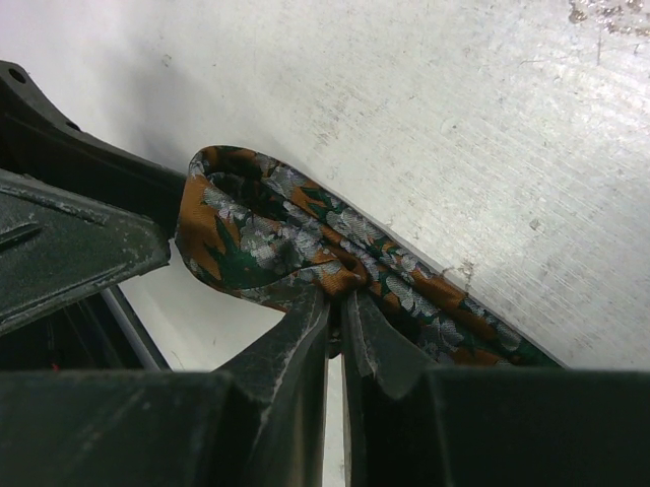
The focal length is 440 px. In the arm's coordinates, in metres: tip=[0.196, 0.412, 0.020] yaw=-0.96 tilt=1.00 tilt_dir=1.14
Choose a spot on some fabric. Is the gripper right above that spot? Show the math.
Fabric: pixel (273, 237)
Spot straight below the gripper: (355, 292)
Offset right in the image ≈ -0.016 m
Offset up in the image ≈ 0.019 m
Image right, in the arm's axes = (cos(yaw), sin(yaw)) = (cos(-0.96), sin(-0.96)) = (0.574, -0.819)
Image up, in the arm's axes = (-sin(yaw), cos(yaw)) = (0.819, 0.574)
Move = offset right × image right + offset up × image up = -0.016 × (0.574, -0.819) + 0.019 × (0.819, 0.574) = (0.006, 0.024) m
Goal = tip + move = (0.196, 0.412) + (0.006, 0.024) = (0.202, 0.436) m
Length of the move = √(0.006² + 0.024²) = 0.025 m
Lined up (within 0.02 m)? 0.025 ≥ 0.02, so no
